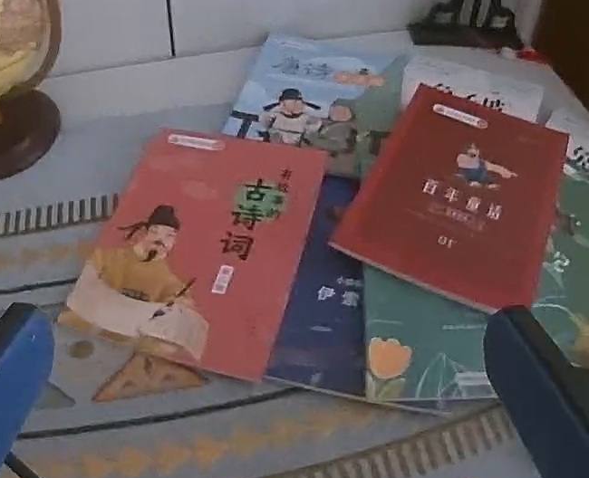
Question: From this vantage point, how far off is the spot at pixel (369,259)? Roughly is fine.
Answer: 42 centimeters

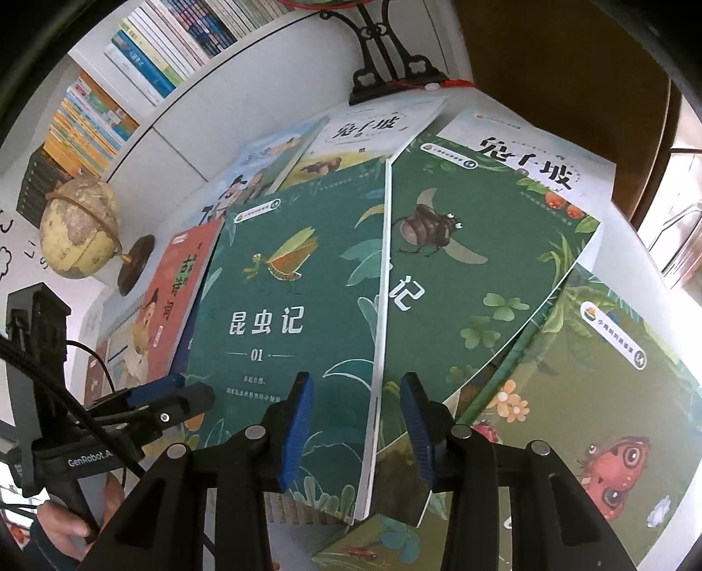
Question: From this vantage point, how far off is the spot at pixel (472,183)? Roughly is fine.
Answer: 16 centimeters

